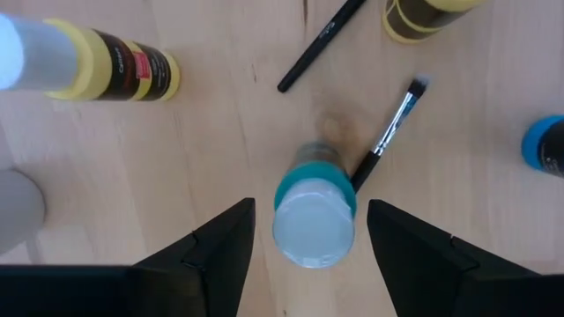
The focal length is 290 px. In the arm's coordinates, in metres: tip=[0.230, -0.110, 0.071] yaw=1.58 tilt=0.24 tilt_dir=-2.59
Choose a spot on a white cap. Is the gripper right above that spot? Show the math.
White cap: at (314, 216)
Going straight down, the gripper lands at: (310, 211)
Error right in the image ≈ 0.002 m
Error up in the image ≈ 0.005 m
Image right, in the arm's axes = (cos(yaw), sin(yaw)) = (cos(1.58), sin(1.58)) = (-0.009, 1.000)
Image up, in the arm's axes = (-sin(yaw), cos(yaw)) = (-1.000, -0.009)
Move = error right × image right + error up × image up = 0.002 × (-0.009, 1.000) + 0.005 × (-1.000, -0.009) = (-0.005, 0.002) m
Target = tip + move = (0.230, -0.110) + (-0.005, 0.002) = (0.225, -0.108) m
Distance to move = √((-0.005)² + 0.002²) = 0.005 m
Lined up (within 0.02 m)? 0.005 < 0.02, so yes
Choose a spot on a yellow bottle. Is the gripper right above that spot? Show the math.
Yellow bottle: at (105, 71)
Going straight down, the gripper lands at: (310, 211)
Error right in the image ≈ -0.091 m
Error up in the image ≈ 0.057 m
Image right, in the arm's axes = (cos(yaw), sin(yaw)) = (cos(1.58), sin(1.58)) = (-0.009, 1.000)
Image up, in the arm's axes = (-sin(yaw), cos(yaw)) = (-1.000, -0.009)
Move = error right × image right + error up × image up = -0.091 × (-0.009, 1.000) + 0.057 × (-1.000, -0.009) = (-0.056, -0.092) m
Target = tip + move = (0.230, -0.110) + (-0.056, -0.092) = (0.174, -0.202) m
Distance to move = √((-0.056)² + (-0.092)²) = 0.108 m
Lined up (within 0.02 m)? 0.108 ≥ 0.02, so no
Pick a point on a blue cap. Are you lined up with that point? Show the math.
Blue cap: at (542, 144)
Going straight down, the gripper lands at: (310, 211)
Error right in the image ≈ 0.124 m
Error up in the image ≈ 0.022 m
Image right, in the arm's axes = (cos(yaw), sin(yaw)) = (cos(1.58), sin(1.58)) = (-0.009, 1.000)
Image up, in the arm's axes = (-sin(yaw), cos(yaw)) = (-1.000, -0.009)
Move = error right × image right + error up × image up = 0.124 × (-0.009, 1.000) + 0.022 × (-1.000, -0.009) = (-0.023, 0.124) m
Target = tip + move = (0.230, -0.110) + (-0.023, 0.124) = (0.207, 0.014) m
Distance to move = √((-0.023)² + 0.124²) = 0.126 m
Lined up (within 0.02 m)? 0.126 ≥ 0.02, so no
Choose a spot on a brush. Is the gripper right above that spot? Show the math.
Brush: at (387, 132)
Going straight down, the gripper lands at: (310, 211)
Error right in the image ≈ 0.044 m
Error up in the image ≈ 0.028 m
Image right, in the arm's axes = (cos(yaw), sin(yaw)) = (cos(1.58), sin(1.58)) = (-0.009, 1.000)
Image up, in the arm's axes = (-sin(yaw), cos(yaw)) = (-1.000, -0.009)
Move = error right × image right + error up × image up = 0.044 × (-0.009, 1.000) + 0.028 × (-1.000, -0.009) = (-0.028, 0.044) m
Target = tip + move = (0.230, -0.110) + (-0.028, 0.044) = (0.202, -0.066) m
Distance to move = √((-0.028)² + 0.044²) = 0.052 m
Lined up (within 0.02 m)? 0.052 ≥ 0.02, so no
